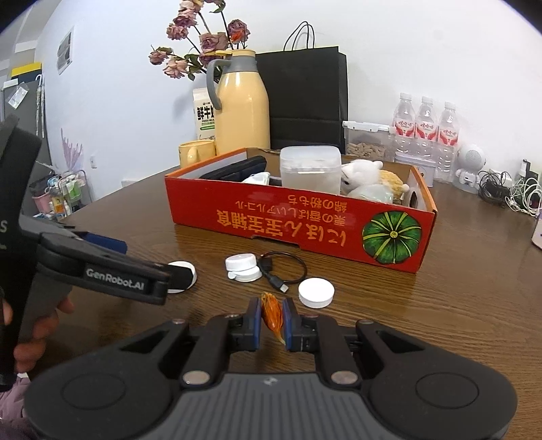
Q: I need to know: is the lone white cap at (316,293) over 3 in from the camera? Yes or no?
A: Yes.
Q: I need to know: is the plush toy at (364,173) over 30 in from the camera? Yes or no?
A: No.
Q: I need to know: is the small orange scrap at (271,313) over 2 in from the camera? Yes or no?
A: Yes.
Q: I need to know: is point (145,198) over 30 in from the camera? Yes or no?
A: No.
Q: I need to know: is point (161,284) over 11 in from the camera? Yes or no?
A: No.
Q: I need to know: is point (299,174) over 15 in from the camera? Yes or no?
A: No.
